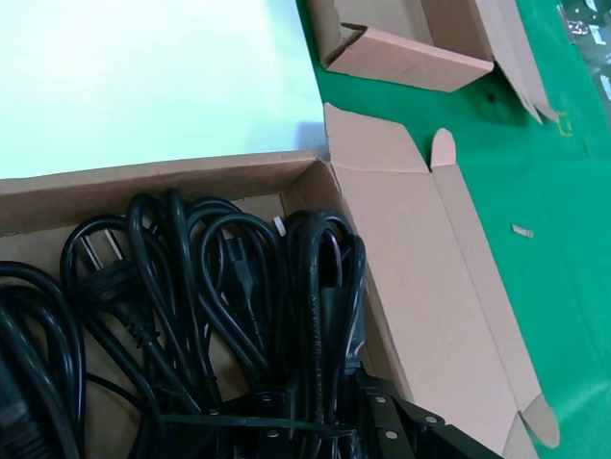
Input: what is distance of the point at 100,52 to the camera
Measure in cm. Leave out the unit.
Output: 21.4
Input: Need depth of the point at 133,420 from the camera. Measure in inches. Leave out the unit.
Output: 7.2
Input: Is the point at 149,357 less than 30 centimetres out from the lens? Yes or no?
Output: yes
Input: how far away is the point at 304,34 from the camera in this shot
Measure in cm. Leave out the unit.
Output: 31.1
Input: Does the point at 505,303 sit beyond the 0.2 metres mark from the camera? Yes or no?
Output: yes
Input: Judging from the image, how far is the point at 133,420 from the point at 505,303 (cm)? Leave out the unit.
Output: 32.9
